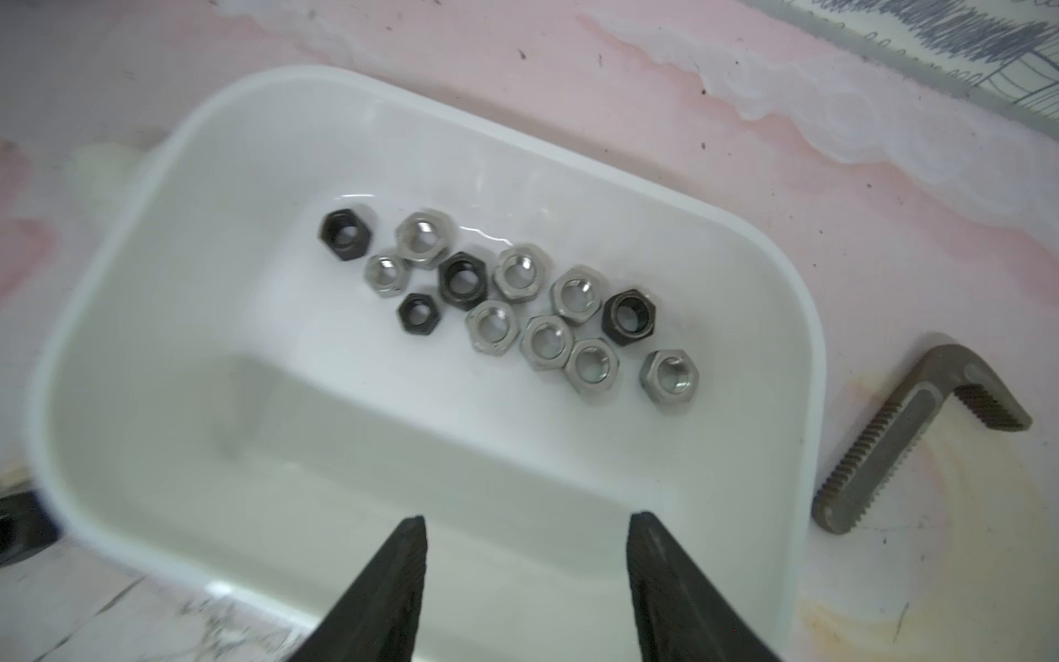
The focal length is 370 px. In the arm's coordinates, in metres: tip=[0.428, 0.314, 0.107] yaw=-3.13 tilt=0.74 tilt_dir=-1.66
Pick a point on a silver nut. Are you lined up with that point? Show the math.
Silver nut: at (546, 346)
Where the gripper would land if lowered vertically: (509, 490)
Gap right in the picture ~ 0.017 m
Gap up in the picture ~ 0.065 m
Picture right, in the arm's axes = (cos(yaw), sin(yaw)) = (cos(-3.13), sin(-3.13)) = (-1.000, -0.012)
Picture up, in the arm's axes = (-sin(yaw), cos(yaw)) = (0.012, -1.000)
Move = gap right * picture right + gap up * picture up = 0.017 * (-1.000, -0.012) + 0.065 * (0.012, -1.000) = (-0.016, -0.065) m
New position = tip + move = (0.428, 0.314) + (-0.016, -0.065) = (0.412, 0.249) m
Distance to move = sqrt((-0.016)**2 + (-0.065)**2) = 0.067 m
Lined up (within 0.02 m)? 0.067 >= 0.02, so no
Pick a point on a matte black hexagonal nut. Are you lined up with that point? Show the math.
Matte black hexagonal nut: at (343, 228)
Where the gripper would land if lowered vertically: (509, 490)
Gap right in the picture ~ -0.089 m
Gap up in the picture ~ 0.119 m
Picture right, in the arm's axes = (cos(yaw), sin(yaw)) = (cos(-3.13), sin(-3.13)) = (-1.000, -0.012)
Picture up, in the arm's axes = (-sin(yaw), cos(yaw)) = (0.012, -1.000)
Move = gap right * picture right + gap up * picture up = -0.089 * (-1.000, -0.012) + 0.119 * (0.012, -1.000) = (0.090, -0.118) m
New position = tip + move = (0.428, 0.314) + (0.090, -0.118) = (0.518, 0.196) m
Distance to move = sqrt(0.090**2 + (-0.118)**2) = 0.148 m
Lined up (within 0.02 m)? 0.148 >= 0.02, so no
